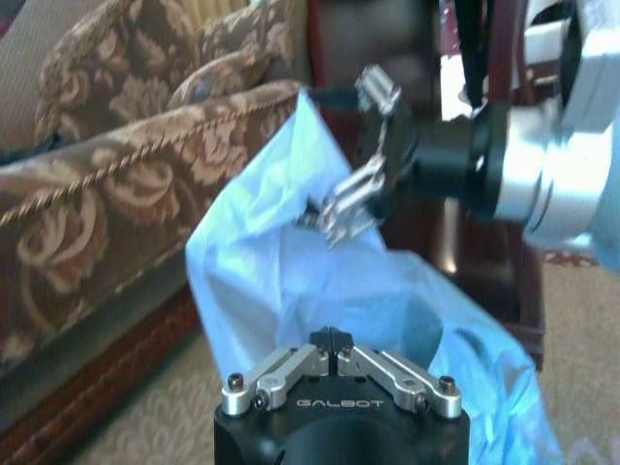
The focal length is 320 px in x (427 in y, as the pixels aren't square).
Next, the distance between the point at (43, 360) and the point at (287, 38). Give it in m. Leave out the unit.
1.072
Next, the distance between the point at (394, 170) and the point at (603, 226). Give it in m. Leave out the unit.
0.146
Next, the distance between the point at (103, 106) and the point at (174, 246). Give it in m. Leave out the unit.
0.727
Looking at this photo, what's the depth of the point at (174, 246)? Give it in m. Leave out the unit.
0.695
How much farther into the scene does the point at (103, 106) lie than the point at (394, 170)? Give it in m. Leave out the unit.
0.871
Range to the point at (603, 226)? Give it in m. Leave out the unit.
0.219
